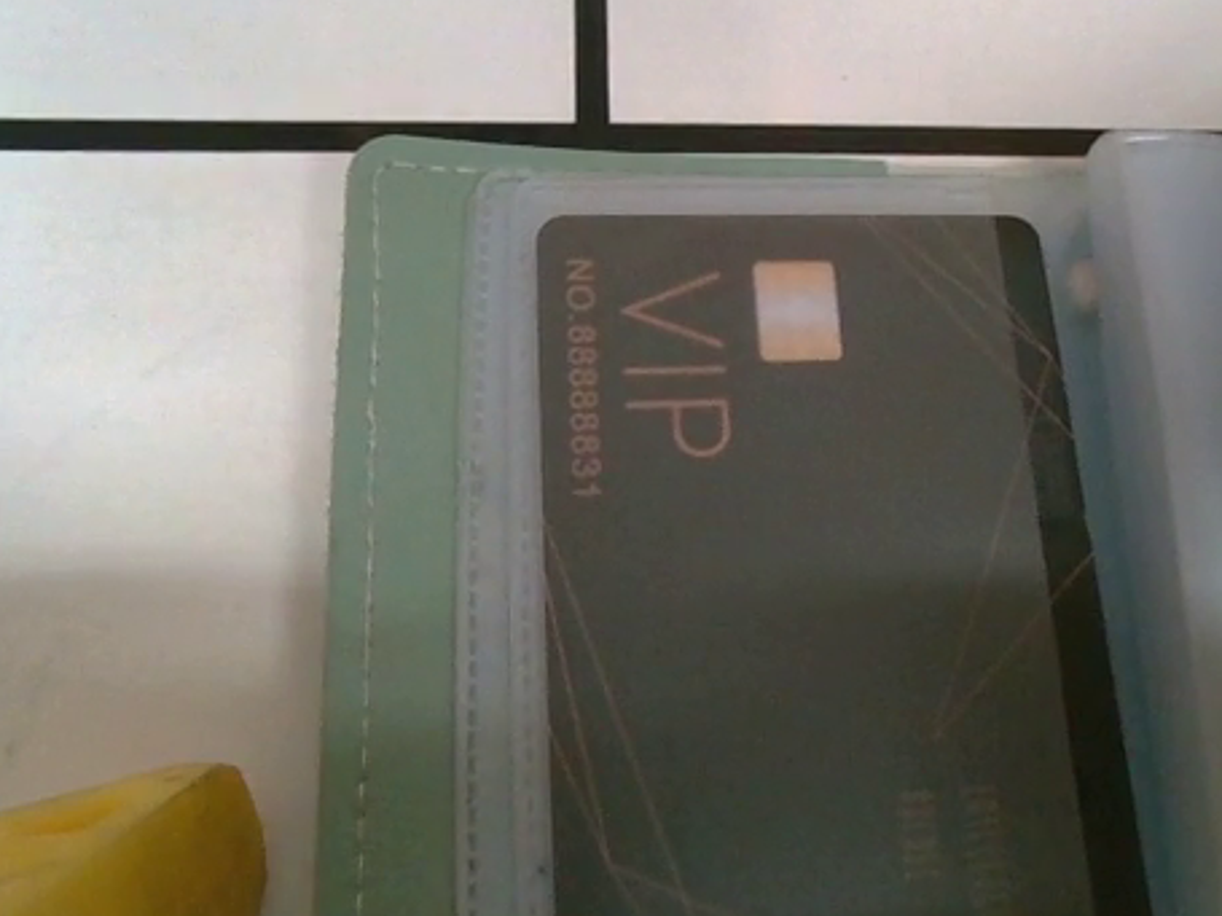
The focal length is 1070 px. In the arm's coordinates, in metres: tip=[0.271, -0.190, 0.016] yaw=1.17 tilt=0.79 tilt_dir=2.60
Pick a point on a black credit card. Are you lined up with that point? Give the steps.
Black credit card: at (812, 672)
Spot straight below the gripper: (781, 822)
Offset right in the picture ≈ 0.002 m
Offset up in the picture ≈ 0.013 m
Picture right, in the arm's axes = (cos(yaw), sin(yaw)) = (cos(1.17), sin(1.17)) = (0.390, 0.921)
Picture up, in the arm's axes = (-sin(yaw), cos(yaw)) = (-0.921, 0.390)
Move = offset right × picture right + offset up × picture up = 0.002 × (0.390, 0.921) + 0.013 × (-0.921, 0.390) = (-0.011, 0.007) m
New position = tip + move = (0.271, -0.190) + (-0.011, 0.007) = (0.260, -0.183) m
Length of the move = √((-0.011)² + 0.007²) = 0.013 m
Lined up (within 0.02 m)? 0.013 < 0.02, so yes
